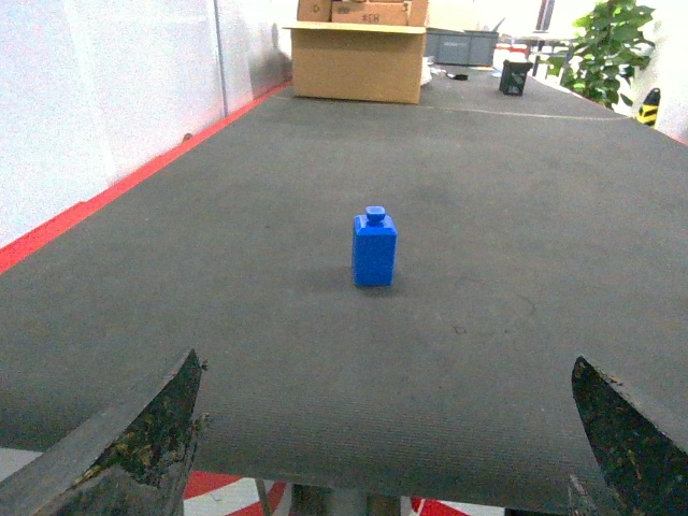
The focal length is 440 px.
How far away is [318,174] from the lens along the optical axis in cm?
85.8

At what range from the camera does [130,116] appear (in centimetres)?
84.0

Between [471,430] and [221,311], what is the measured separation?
0.923ft

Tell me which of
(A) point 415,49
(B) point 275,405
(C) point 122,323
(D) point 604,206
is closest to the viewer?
(B) point 275,405

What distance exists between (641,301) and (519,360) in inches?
8.42

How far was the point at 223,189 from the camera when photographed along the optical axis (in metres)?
0.776

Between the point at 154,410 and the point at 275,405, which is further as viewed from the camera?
the point at 275,405

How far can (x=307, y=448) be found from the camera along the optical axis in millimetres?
350

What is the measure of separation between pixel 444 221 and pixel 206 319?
1.322 ft

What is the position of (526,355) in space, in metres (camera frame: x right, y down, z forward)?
(0.176, 0.085, 0.423)

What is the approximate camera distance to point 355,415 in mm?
359

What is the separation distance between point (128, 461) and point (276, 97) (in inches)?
65.26

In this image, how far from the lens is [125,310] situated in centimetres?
46.7

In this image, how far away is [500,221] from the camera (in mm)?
696

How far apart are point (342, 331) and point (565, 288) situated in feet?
0.950

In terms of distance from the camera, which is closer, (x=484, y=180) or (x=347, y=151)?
(x=484, y=180)

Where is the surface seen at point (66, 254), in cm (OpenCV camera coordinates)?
(-37.1, -2.1, 56.4)

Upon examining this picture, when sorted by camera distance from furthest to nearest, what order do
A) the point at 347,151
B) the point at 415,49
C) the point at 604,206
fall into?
the point at 415,49 > the point at 347,151 > the point at 604,206

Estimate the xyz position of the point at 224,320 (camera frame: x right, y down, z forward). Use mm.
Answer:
(-132, 55, 458)

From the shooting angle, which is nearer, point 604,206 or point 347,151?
point 604,206

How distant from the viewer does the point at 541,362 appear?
1.361 ft

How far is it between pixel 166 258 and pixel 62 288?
119 mm

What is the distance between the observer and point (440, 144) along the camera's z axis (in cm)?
108.5
